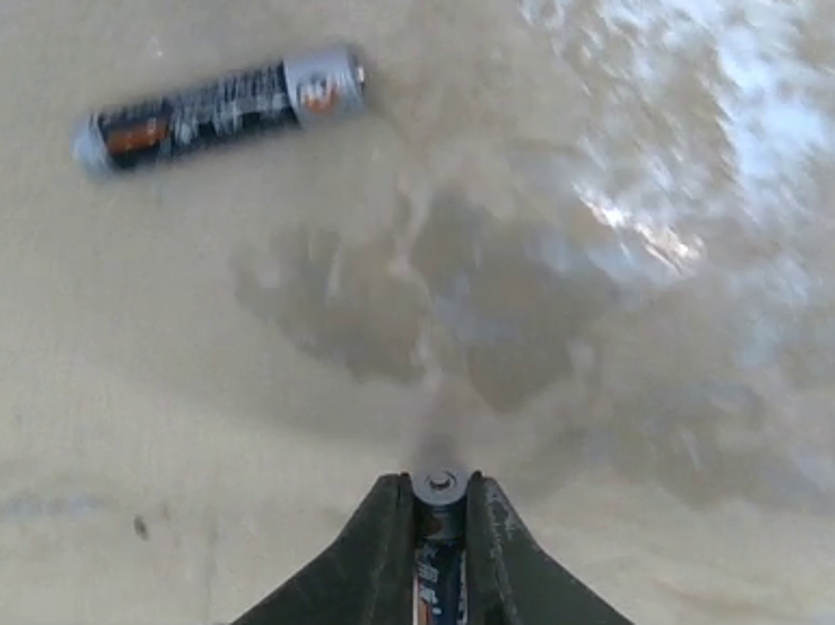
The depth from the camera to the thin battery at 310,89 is 11.6 cm.
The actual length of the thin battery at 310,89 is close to 4.3 cm.
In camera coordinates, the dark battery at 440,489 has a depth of 14.6 cm.
